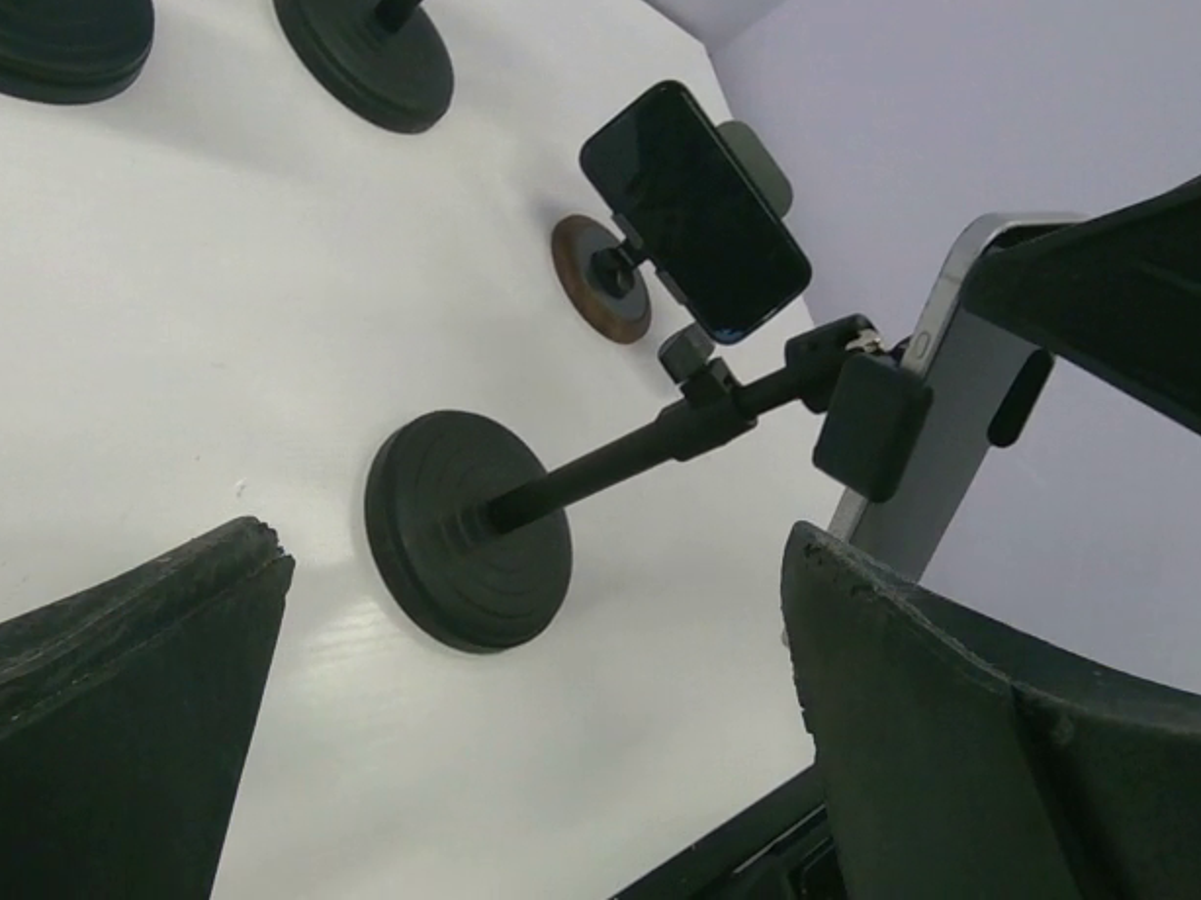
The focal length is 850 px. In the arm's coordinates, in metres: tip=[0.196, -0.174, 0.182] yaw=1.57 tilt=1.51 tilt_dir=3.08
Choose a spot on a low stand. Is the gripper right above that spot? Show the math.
Low stand: pixel (34, 28)
Where the gripper would land: (120, 723)
Offset right in the image ≈ -0.106 m
Offset up in the image ≈ 0.227 m
Image right, in the arm's axes = (cos(yaw), sin(yaw)) = (cos(1.57), sin(1.57)) = (0.001, 1.000)
Image up, in the arm's axes = (-sin(yaw), cos(yaw)) = (-1.000, 0.001)
Move = offset right × image right + offset up × image up = -0.106 × (0.001, 1.000) + 0.227 × (-1.000, 0.001) = (-0.227, -0.106) m
New position = tip + move = (0.196, -0.174) + (-0.227, -0.106) = (-0.031, -0.280) m
Length of the move = √((-0.227)² + (-0.106)²) = 0.251 m
Lined up (within 0.02 m)? 0.251 ≥ 0.02, so no
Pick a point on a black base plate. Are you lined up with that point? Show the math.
Black base plate: pixel (478, 582)
Where the gripper would land: (120, 723)
Offset right in the image ≈ 0.125 m
Offset up in the image ≈ 0.084 m
Image right, in the arm's axes = (cos(yaw), sin(yaw)) = (cos(1.57), sin(1.57)) = (0.001, 1.000)
Image up, in the arm's axes = (-sin(yaw), cos(yaw)) = (-1.000, 0.001)
Move = offset right × image right + offset up × image up = 0.125 × (0.001, 1.000) + 0.084 × (-1.000, 0.001) = (-0.084, 0.125) m
New position = tip + move = (0.196, -0.174) + (-0.084, 0.125) = (0.112, -0.049) m
Length of the move = √((-0.084)² + 0.125²) = 0.151 m
Lined up (within 0.02 m)? 0.151 ≥ 0.02, so no
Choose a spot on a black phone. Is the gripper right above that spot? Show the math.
Black phone: pixel (701, 224)
Where the gripper would land: (120, 723)
Offset right in the image ≈ 0.212 m
Offset up in the image ≈ 0.316 m
Image right, in the arm's axes = (cos(yaw), sin(yaw)) = (cos(1.57), sin(1.57)) = (0.001, 1.000)
Image up, in the arm's axes = (-sin(yaw), cos(yaw)) = (-1.000, 0.001)
Move = offset right × image right + offset up × image up = 0.212 × (0.001, 1.000) + 0.316 × (-1.000, 0.001) = (-0.316, 0.212) m
New position = tip + move = (0.196, -0.174) + (-0.316, 0.212) = (-0.120, 0.038) m
Length of the move = √((-0.316)² + 0.212²) = 0.381 m
Lined up (within 0.02 m)? 0.381 ≥ 0.02, so no
